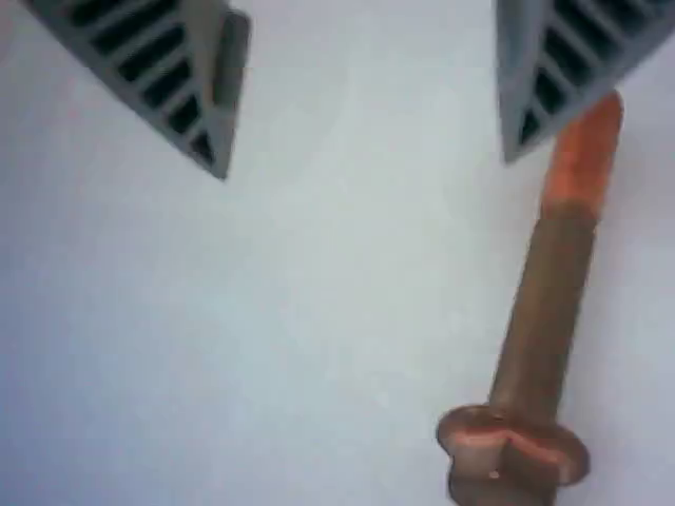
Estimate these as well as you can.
### Guess how far the spot at x=572, y=113 is from the lens. [cm] Reply in plain English.
Approximately 8.7 centimeters.

### How far back from the lens is the spot at x=633, y=55? [cm] Reply in plain English.
Its depth is about 7.2 centimeters.

### Identify whichever of the spot at x=580, y=18 and the spot at x=528, y=111 lies farther from the camera. Reply in plain English.
The spot at x=528, y=111, I'd say.

### Camera distance of the spot at x=508, y=116? [cm] Reply in plain English.
I'd estimate 9.1 centimeters.

### camera distance: the spot at x=523, y=127 less than the spot at x=614, y=31?
no

